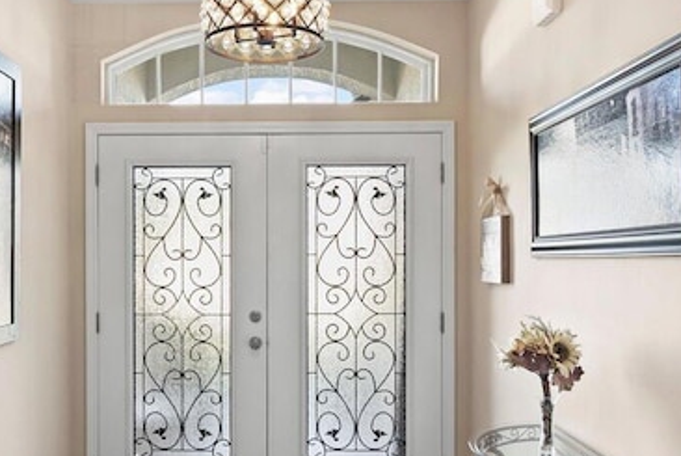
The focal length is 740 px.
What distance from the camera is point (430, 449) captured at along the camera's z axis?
12.9 feet

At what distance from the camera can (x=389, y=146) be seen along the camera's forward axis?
3.96m

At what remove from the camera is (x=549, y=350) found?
2.28 metres

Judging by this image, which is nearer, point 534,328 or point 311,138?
point 534,328

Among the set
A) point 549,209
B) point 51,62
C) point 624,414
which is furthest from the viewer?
point 51,62

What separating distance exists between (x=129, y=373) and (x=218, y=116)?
4.76 feet

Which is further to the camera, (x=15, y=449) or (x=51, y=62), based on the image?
(x=51, y=62)

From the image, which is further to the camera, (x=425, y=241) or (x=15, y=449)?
(x=425, y=241)

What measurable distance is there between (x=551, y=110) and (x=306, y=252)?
5.04ft

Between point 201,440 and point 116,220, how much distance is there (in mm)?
1257

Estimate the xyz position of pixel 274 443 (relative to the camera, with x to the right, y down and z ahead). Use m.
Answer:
(-0.35, 1.14, 3.85)

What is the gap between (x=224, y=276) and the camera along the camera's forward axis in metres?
3.85

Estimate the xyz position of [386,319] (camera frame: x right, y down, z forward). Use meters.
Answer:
(0.24, 0.49, 3.94)

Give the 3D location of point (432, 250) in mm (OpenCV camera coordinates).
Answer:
(477, 121, 3962)

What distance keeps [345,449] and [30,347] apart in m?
1.72

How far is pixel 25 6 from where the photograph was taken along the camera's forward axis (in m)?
3.16

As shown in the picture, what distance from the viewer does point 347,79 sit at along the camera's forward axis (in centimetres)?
405

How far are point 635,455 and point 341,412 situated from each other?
6.33 ft

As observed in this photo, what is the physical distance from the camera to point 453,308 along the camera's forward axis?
3.97m

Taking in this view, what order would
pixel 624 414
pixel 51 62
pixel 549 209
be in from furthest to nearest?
pixel 51 62 → pixel 549 209 → pixel 624 414

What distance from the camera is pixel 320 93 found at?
157 inches

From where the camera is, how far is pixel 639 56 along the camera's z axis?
7.28 feet

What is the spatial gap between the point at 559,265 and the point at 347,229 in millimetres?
1368
